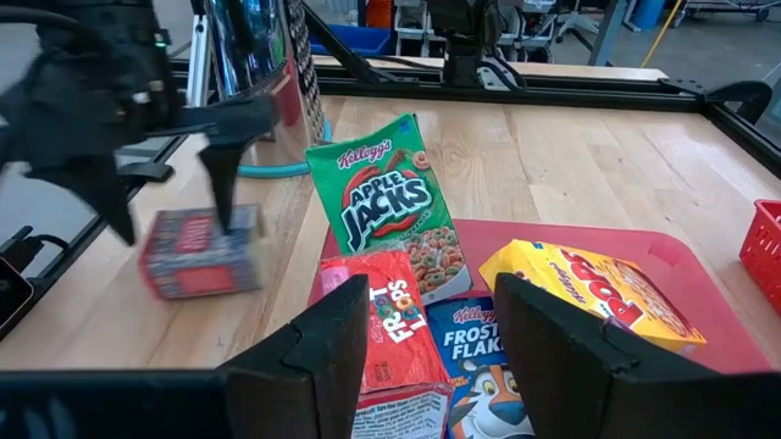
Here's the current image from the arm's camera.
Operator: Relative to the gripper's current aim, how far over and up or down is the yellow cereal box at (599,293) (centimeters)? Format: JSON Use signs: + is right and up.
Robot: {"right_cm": 11.1, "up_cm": -6.5}
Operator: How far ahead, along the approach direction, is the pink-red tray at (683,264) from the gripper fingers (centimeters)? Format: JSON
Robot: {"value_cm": 14.6}
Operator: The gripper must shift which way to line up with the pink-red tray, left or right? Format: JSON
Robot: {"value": "right"}
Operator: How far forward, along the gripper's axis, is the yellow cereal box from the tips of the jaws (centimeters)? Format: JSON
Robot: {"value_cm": 10.6}
